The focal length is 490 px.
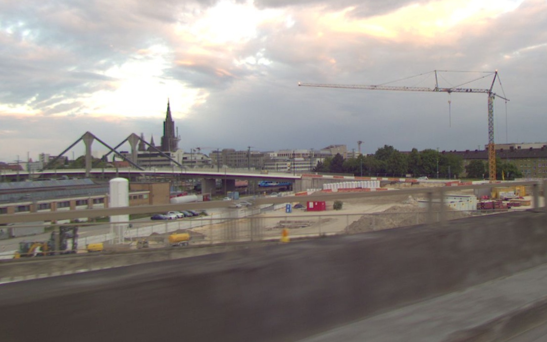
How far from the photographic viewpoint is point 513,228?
551cm

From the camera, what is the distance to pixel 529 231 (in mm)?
5707

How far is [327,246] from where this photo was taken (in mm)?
20176

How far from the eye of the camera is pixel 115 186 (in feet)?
219

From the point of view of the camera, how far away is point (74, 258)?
58.8 m

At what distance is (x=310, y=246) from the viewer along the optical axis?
19.7 m

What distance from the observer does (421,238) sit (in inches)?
951

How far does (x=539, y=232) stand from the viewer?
5.86 meters
